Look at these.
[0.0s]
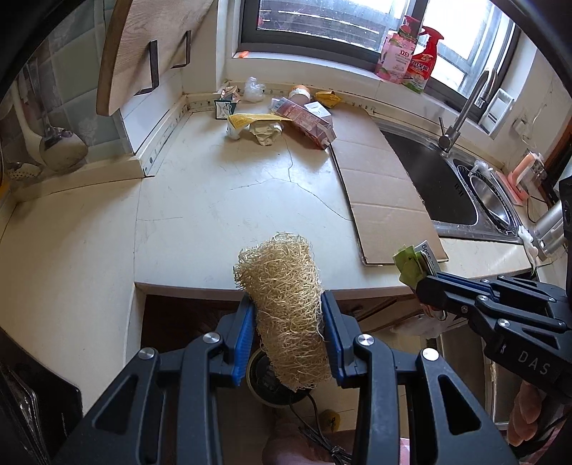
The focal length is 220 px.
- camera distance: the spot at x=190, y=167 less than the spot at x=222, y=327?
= no
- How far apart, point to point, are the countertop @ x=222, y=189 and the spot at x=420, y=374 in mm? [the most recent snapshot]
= 311
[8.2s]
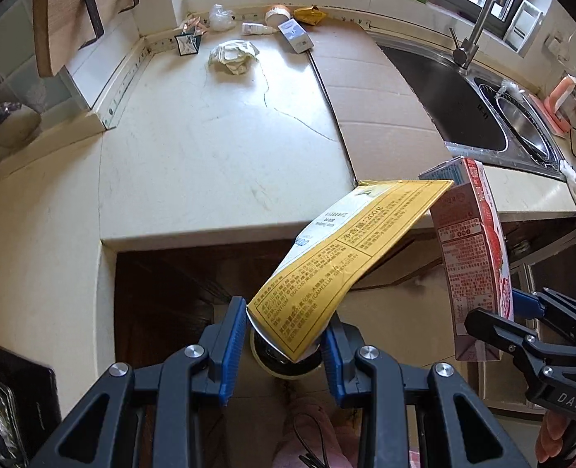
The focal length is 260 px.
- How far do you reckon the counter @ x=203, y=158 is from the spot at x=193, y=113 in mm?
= 89
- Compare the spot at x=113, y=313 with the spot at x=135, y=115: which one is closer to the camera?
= spot at x=113, y=313
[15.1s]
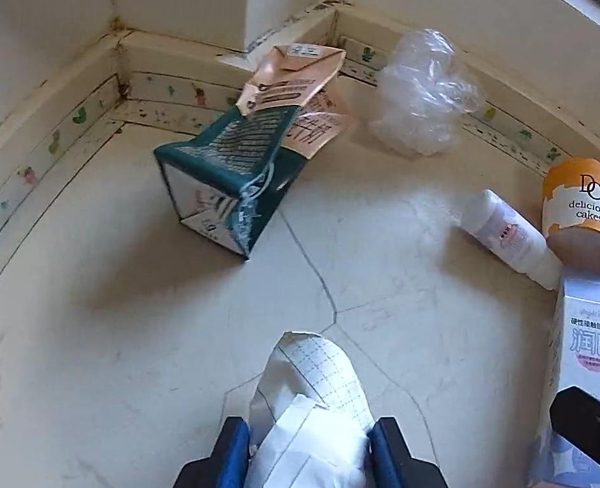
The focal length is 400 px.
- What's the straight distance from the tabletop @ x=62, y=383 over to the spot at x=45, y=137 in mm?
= 124
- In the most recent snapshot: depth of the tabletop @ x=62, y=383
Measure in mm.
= 127
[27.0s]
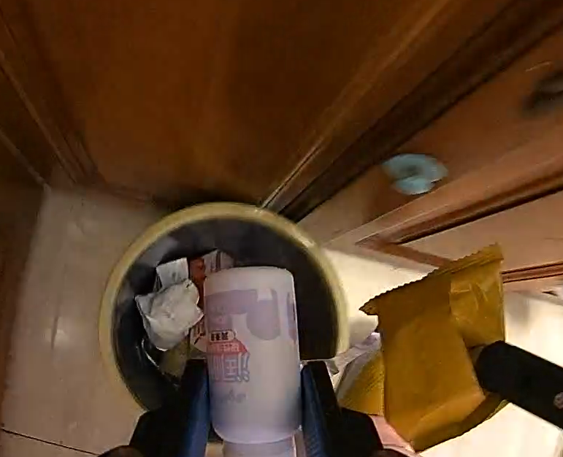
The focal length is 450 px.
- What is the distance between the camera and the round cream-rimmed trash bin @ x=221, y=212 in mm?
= 417
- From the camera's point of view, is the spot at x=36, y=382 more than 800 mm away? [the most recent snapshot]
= no
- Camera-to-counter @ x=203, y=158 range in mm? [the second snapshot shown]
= 267
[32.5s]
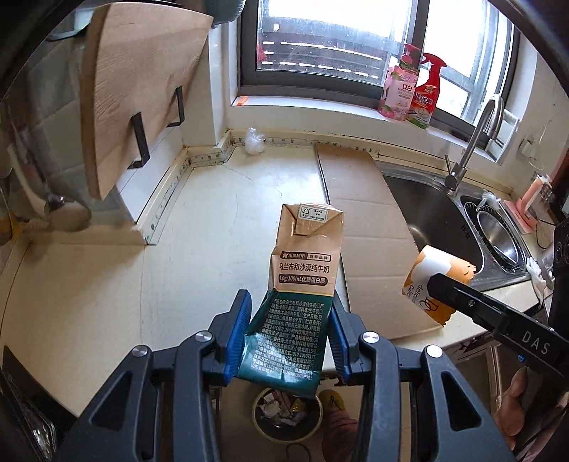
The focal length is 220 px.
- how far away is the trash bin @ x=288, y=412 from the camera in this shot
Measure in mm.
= 675
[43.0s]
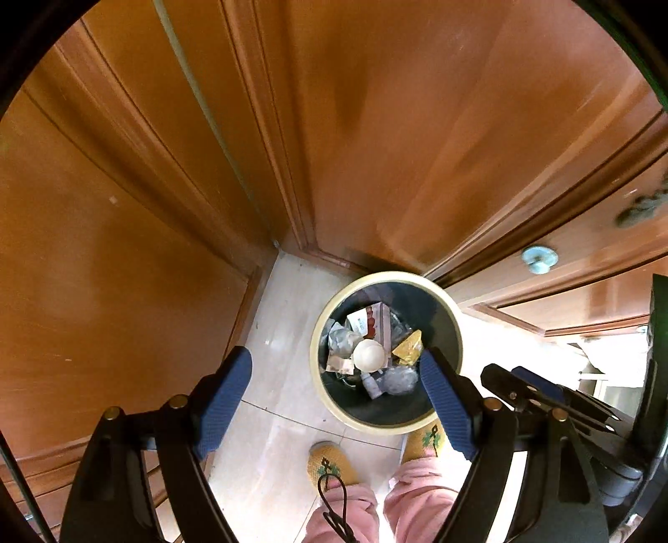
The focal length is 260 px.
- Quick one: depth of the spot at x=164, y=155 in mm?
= 151
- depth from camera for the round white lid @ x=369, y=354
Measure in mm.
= 465
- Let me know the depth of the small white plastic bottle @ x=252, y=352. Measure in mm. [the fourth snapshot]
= 109
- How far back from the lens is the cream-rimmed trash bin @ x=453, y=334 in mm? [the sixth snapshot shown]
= 370
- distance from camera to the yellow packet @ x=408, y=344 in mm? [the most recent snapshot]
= 467
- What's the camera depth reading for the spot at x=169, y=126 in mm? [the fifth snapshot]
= 338
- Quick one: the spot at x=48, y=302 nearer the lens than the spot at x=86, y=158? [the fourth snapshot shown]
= no
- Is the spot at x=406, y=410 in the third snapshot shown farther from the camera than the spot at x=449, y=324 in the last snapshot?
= no
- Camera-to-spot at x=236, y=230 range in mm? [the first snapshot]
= 273
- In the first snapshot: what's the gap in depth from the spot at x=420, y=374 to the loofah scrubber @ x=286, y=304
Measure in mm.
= 46
